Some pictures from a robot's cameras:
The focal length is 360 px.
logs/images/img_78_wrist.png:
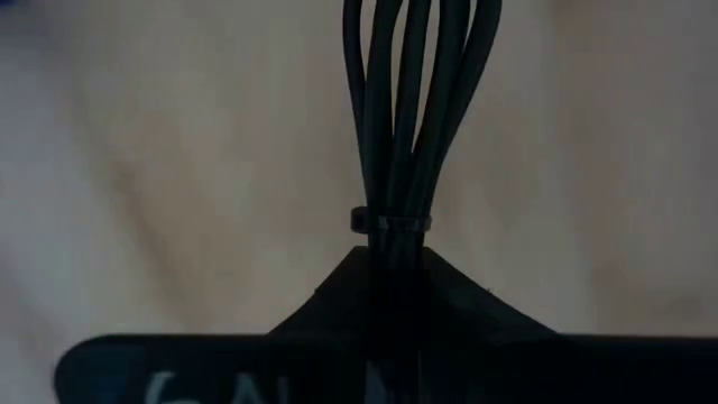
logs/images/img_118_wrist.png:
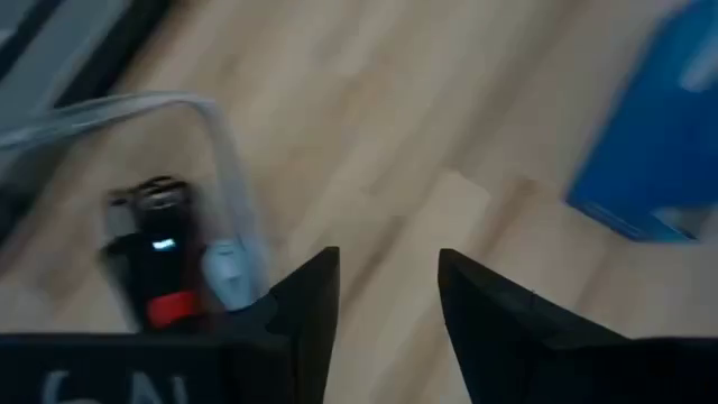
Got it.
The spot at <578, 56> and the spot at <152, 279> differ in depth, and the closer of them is the spot at <152, 279>.
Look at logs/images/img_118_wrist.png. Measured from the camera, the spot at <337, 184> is 11 inches away.
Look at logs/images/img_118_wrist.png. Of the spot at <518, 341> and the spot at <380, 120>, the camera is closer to the spot at <518, 341>.
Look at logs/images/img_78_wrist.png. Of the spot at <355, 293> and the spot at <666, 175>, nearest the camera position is the spot at <355, 293>.
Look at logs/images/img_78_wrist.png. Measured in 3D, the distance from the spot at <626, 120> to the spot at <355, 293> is 5 inches.
